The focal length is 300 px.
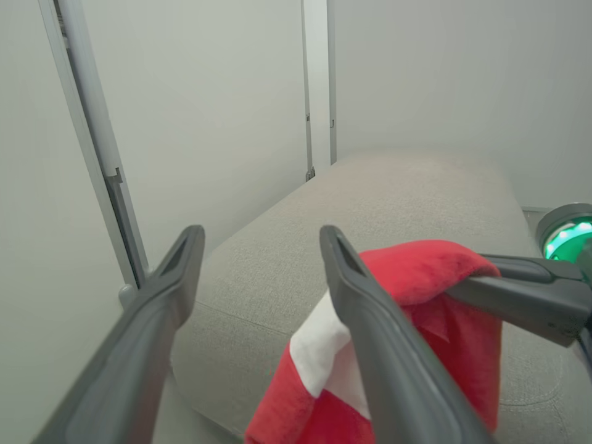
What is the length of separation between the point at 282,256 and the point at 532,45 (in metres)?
1.085

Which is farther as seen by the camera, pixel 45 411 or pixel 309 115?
pixel 309 115

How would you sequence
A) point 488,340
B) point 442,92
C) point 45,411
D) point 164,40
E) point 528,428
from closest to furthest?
point 488,340
point 528,428
point 45,411
point 164,40
point 442,92

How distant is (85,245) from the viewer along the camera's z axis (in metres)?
0.570

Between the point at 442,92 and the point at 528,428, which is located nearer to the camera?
the point at 528,428

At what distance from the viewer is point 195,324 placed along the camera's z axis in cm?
45.3

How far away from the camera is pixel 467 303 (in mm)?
161

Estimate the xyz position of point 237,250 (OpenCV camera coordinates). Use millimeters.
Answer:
(-109, 53, 553)

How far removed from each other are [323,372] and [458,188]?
72.6 centimetres

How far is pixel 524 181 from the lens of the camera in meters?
1.145

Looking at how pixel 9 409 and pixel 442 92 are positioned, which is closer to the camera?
pixel 9 409

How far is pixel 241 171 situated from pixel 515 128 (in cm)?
96.9

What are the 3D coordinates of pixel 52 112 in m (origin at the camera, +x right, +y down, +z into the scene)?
(-0.429, -0.193, 0.482)

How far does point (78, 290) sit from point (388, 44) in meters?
1.297

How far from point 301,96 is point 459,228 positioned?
1.060 m

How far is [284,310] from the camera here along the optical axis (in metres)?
0.412

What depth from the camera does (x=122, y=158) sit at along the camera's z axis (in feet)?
2.042

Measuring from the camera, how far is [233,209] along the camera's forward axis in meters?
1.031

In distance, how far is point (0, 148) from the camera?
1.379 ft

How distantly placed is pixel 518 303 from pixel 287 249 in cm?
39.8

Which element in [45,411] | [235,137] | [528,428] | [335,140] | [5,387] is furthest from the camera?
[335,140]

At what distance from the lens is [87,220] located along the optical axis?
569mm

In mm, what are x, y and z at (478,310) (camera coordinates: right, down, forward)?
(96, 47, 167)
